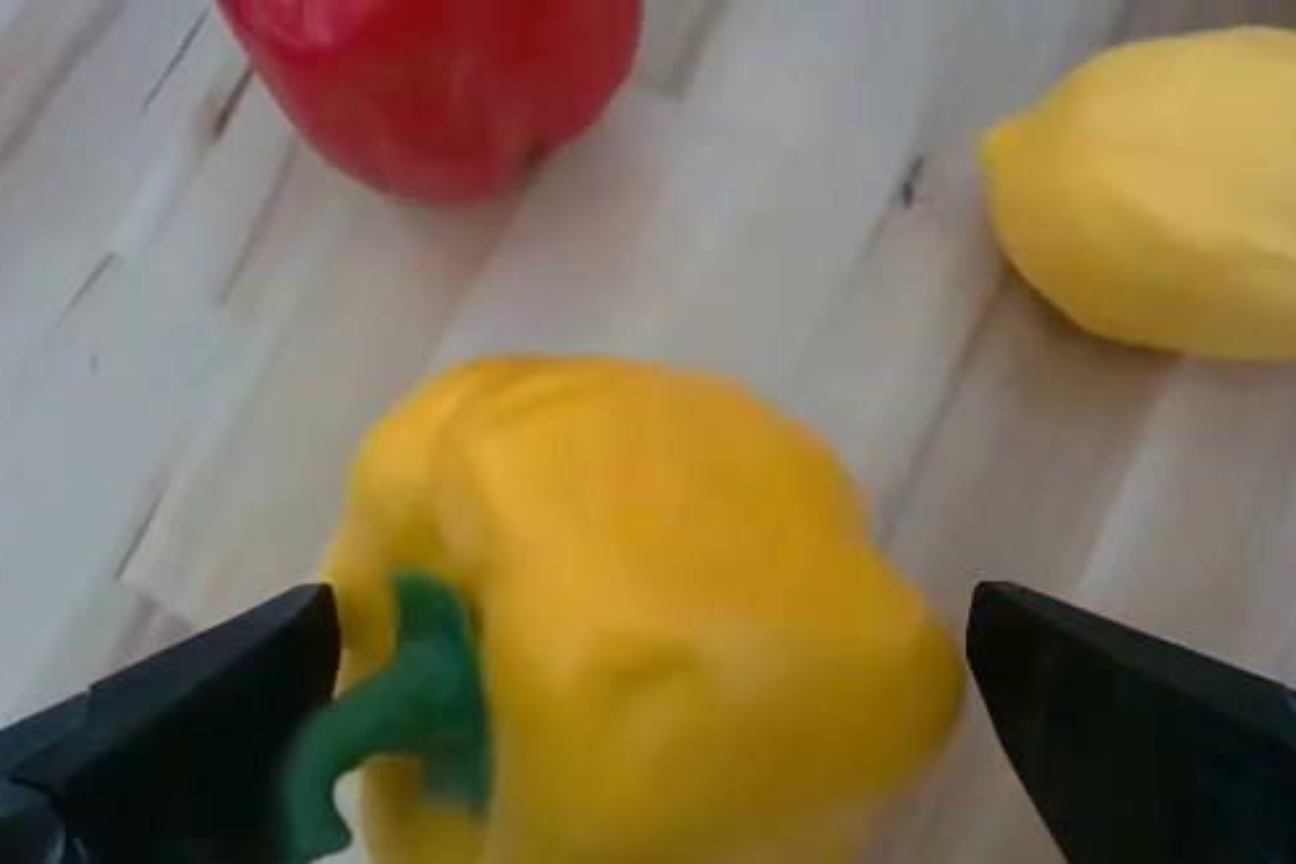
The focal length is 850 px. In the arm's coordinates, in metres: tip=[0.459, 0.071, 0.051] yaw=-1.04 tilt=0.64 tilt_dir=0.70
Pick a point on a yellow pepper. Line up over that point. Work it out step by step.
Yellow pepper: pixel (621, 653)
Going straight down, the gripper lands at: (654, 627)
Offset right in the picture ≈ -0.002 m
Offset up in the picture ≈ -0.006 m
Picture right, in the arm's axes = (cos(yaw), sin(yaw)) = (cos(-1.04), sin(-1.04)) = (0.506, -0.862)
Picture up, in the arm's axes = (-sin(yaw), cos(yaw)) = (0.862, 0.506)
Move = offset right * picture right + offset up * picture up = -0.002 * (0.506, -0.862) + (-0.006) * (0.862, 0.506) = (-0.006, -0.001) m
Target = tip + move = (0.459, 0.071) + (-0.006, -0.001) = (0.453, 0.070) m
Distance to move = sqrt((-0.006)^2 + (-0.001)^2) = 0.006 m
Lined up to begin with (within 0.02 m)? 0.006 < 0.02, so yes
